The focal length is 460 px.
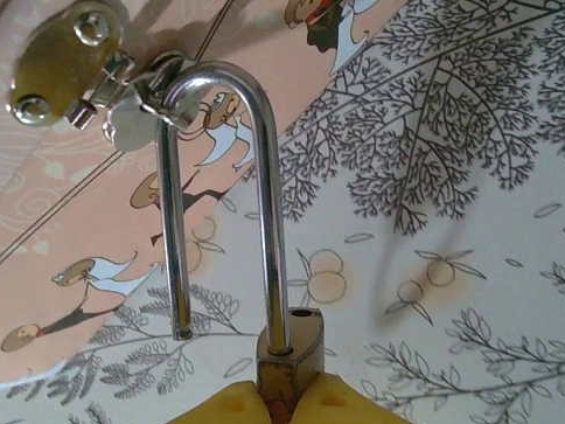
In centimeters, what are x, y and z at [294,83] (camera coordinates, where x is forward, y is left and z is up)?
(12.3, -0.3, 3.4)

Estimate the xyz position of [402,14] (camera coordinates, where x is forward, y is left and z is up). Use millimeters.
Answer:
(129, -33, 54)

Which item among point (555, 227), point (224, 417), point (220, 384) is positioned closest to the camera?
point (224, 417)

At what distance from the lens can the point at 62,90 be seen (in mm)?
71

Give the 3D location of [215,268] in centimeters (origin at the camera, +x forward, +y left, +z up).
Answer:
(14.2, 2.1, -1.8)

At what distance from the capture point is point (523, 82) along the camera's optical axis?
0.115 m

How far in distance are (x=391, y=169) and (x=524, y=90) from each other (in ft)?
0.121

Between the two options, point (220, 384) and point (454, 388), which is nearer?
point (454, 388)

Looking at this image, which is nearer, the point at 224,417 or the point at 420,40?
the point at 224,417

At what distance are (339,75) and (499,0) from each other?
0.145 ft

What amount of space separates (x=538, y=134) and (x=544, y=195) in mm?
15

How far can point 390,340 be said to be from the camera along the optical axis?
11.9 cm

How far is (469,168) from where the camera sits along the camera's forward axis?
0.384 feet

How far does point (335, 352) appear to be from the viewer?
12.4 cm

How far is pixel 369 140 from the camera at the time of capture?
12.8cm

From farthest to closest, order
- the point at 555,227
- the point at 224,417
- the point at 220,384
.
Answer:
the point at 220,384 → the point at 555,227 → the point at 224,417

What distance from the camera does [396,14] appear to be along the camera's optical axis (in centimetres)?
12.9

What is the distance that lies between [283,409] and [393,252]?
2.28 inches

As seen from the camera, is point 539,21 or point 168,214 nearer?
point 168,214

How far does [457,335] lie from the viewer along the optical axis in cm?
11.3

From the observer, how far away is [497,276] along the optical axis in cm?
11.1

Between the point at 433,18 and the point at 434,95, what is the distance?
0.021 meters

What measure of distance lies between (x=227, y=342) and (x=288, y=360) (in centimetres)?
5.8
